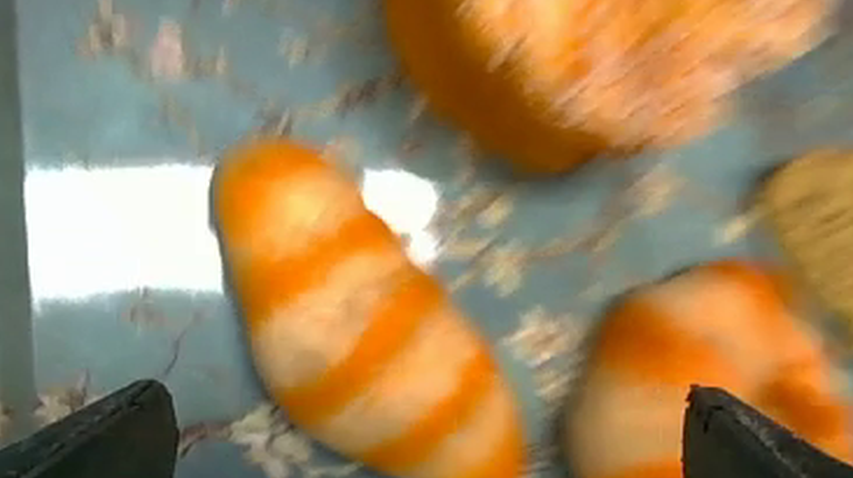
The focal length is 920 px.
| left or right the striped croissant | Left. |
| axial distance tip to the striped croissant | 2.9 inches. |
